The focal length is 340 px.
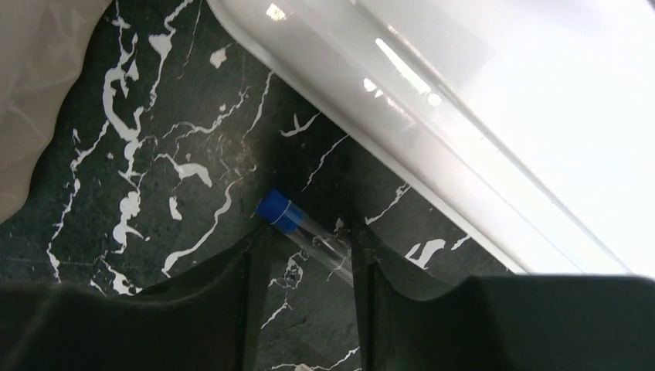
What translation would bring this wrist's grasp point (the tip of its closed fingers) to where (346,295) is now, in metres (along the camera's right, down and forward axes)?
(0.017, 0.036, 0.018)

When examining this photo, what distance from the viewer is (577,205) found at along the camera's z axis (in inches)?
5.36

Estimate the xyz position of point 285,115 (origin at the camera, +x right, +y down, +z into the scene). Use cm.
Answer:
(-1.7, -2.9, 13.2)

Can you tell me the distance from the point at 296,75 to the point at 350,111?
2.3 centimetres

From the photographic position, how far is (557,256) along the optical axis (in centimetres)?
14.6

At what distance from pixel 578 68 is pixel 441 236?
8.2 cm

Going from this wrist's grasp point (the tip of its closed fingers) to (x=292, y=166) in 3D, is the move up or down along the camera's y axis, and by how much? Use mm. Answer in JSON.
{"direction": "up", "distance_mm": 27}

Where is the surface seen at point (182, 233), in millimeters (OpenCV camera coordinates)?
(-67, 21, 153)

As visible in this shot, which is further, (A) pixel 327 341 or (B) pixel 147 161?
(A) pixel 327 341

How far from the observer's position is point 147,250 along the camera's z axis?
0.156m

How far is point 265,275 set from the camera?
0.409 ft

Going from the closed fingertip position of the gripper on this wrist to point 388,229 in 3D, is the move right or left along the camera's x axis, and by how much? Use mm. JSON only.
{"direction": "right", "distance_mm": 36}

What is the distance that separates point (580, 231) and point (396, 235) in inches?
3.04

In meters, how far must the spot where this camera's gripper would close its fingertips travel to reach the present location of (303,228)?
0.004

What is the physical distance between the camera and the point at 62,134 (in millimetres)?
135

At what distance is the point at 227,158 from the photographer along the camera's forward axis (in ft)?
0.456

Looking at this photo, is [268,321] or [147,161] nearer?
[147,161]

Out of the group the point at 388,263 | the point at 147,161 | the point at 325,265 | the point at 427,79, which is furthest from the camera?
the point at 325,265

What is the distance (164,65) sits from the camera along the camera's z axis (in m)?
0.125

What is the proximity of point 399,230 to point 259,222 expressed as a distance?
0.208ft

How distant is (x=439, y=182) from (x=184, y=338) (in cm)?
10.5

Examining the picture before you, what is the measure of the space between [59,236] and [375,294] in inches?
6.14

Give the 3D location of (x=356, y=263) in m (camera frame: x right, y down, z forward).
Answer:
(0.010, 0.026, 0.117)

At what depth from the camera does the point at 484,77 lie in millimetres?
115

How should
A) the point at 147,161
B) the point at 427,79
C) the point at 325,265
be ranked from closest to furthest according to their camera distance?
the point at 427,79
the point at 147,161
the point at 325,265

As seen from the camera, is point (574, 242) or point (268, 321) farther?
point (268, 321)

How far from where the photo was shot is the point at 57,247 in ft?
0.510
